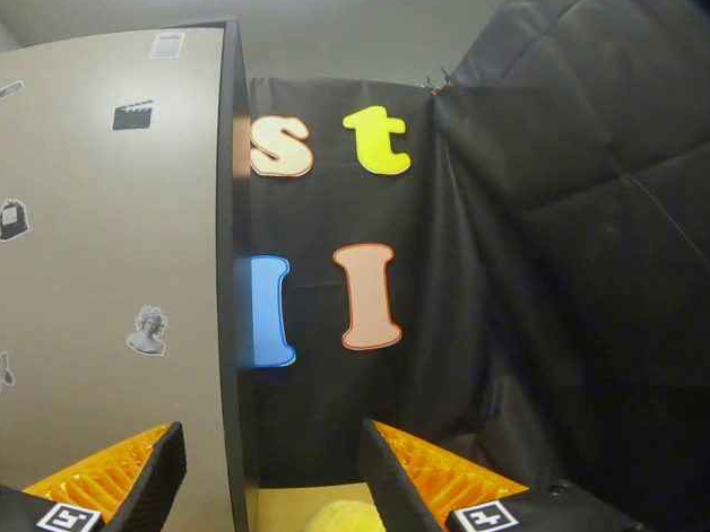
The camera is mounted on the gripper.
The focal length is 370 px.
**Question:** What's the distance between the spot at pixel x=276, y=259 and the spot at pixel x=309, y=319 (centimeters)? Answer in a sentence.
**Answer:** The real-world distance between the spot at pixel x=276, y=259 and the spot at pixel x=309, y=319 is approximately 17.8 cm.

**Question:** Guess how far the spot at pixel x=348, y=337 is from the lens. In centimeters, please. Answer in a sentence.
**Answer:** Along the camera's viewing axis, the spot at pixel x=348, y=337 is 84.3 cm out.

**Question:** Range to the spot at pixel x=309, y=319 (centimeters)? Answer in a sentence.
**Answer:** Looking through the camera, the spot at pixel x=309, y=319 is about 82.6 cm away.

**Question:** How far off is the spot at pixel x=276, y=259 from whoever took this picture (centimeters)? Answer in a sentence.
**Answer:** Seen from the camera, the spot at pixel x=276, y=259 lies at a depth of 80.4 cm.

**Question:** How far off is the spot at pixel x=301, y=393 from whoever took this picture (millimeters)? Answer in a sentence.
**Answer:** Looking through the camera, the spot at pixel x=301, y=393 is about 787 mm away.

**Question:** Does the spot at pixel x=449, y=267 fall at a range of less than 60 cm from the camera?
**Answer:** no

